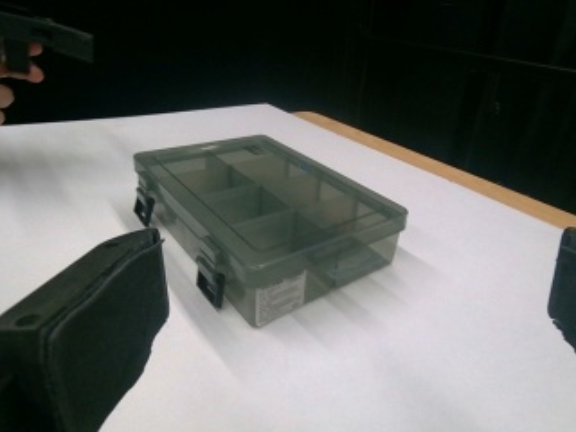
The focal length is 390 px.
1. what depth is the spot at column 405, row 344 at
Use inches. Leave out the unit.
9.0
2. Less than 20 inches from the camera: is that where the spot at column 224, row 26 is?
no
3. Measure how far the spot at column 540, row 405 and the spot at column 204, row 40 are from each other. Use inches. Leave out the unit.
34.6
